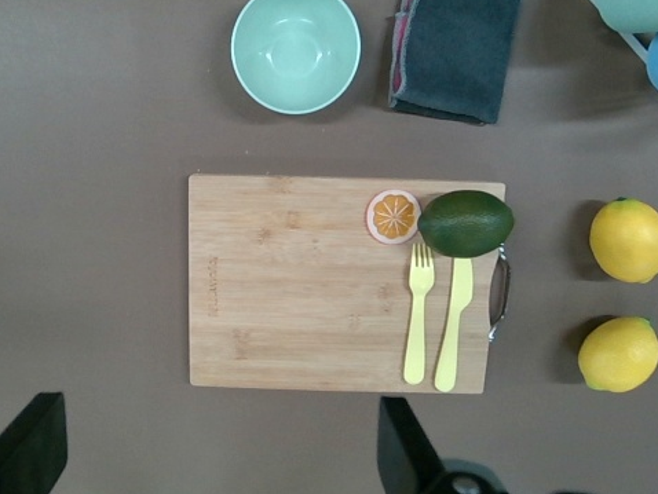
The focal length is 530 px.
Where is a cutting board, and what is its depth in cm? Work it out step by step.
Position in the image: (342, 282)
Endpoints: (340, 390), (347, 178)
Size in the image = sqrt((347 - 340)^2 + (390 - 178)^2) = 212 px
Actual size ≈ 23.8 cm
Distance from the camera = focal length * actual size / size in the image = 530 * 23.8 / 212 = 59.5 cm
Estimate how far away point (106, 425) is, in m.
0.63
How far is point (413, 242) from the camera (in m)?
0.56
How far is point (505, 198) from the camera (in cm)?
56.4
